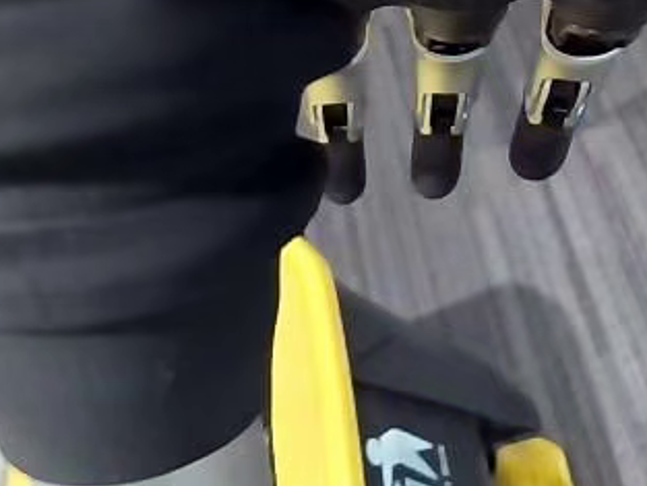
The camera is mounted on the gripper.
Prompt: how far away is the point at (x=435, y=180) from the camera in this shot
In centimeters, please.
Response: 19.2 centimeters

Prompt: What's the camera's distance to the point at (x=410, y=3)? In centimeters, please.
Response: 7.9 centimeters

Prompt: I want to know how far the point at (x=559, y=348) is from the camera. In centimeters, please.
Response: 66.3 centimeters

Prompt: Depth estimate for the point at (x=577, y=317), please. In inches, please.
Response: 26.0 inches

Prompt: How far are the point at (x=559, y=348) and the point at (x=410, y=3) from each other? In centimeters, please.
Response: 65.0 centimeters

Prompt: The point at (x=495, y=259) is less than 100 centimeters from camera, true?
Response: yes

